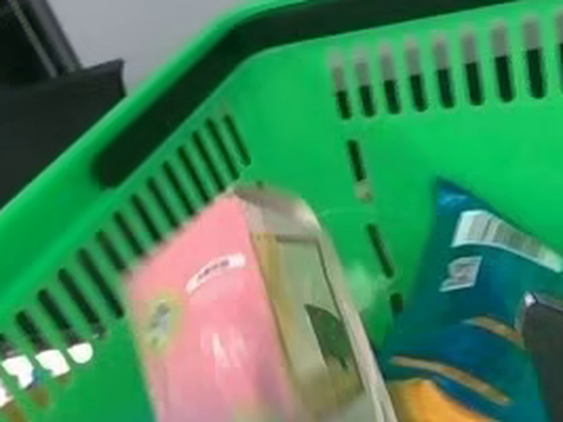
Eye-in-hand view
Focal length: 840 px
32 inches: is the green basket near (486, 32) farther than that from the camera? Nope
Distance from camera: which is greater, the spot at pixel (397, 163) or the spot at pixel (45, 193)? The spot at pixel (397, 163)
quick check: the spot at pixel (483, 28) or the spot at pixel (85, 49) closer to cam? The spot at pixel (483, 28)
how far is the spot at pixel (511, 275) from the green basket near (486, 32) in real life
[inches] 3.7 inches
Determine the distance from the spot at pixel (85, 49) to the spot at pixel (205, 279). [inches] 28.7 inches
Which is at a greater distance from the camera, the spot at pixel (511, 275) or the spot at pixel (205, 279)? The spot at pixel (511, 275)
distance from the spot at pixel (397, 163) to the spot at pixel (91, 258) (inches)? 5.9 inches
